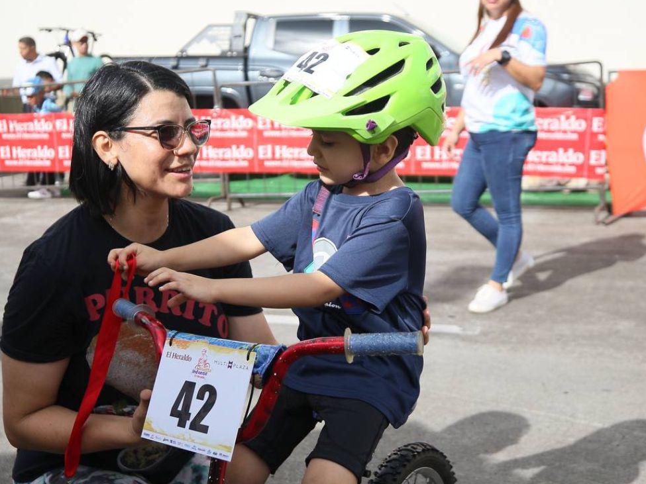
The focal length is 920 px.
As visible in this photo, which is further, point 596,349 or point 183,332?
point 596,349

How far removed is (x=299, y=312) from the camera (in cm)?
257

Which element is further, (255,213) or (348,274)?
(255,213)

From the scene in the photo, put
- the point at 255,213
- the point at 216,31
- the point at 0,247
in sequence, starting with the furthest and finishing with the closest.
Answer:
the point at 216,31
the point at 255,213
the point at 0,247

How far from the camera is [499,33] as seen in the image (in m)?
5.83

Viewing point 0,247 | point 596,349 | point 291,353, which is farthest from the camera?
point 0,247

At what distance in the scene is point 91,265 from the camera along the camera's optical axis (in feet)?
7.63

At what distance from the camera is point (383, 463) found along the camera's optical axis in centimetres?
261

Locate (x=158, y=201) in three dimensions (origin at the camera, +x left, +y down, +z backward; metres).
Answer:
(0.44, -0.11, -2.48)

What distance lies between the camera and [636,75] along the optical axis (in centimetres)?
913

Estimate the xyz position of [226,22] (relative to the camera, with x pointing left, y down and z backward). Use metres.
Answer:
(1.68, -3.83, -15.98)

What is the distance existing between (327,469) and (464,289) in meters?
4.62

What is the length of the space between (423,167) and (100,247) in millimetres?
7756

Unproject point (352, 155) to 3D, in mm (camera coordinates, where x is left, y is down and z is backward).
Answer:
(-79, -229, -2443)

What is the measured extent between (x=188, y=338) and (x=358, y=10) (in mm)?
14180

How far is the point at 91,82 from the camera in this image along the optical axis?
95.2 inches

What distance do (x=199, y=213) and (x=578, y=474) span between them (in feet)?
6.97

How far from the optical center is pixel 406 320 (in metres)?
2.52

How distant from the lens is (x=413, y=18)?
13091 mm

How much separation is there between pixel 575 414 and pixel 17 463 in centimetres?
290

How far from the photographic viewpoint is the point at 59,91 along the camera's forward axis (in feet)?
39.4

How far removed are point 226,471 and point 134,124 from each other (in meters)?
1.00
